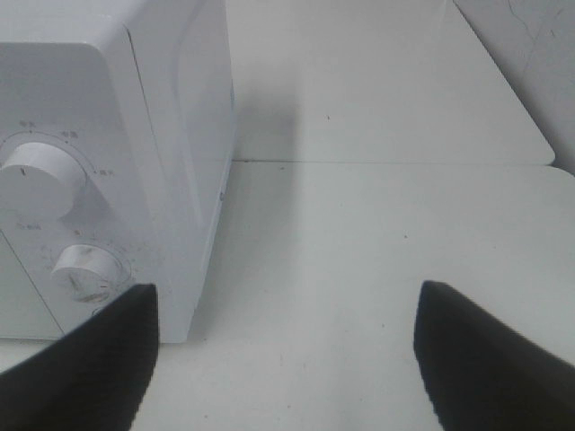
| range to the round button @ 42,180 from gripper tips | 16.1 cm. |
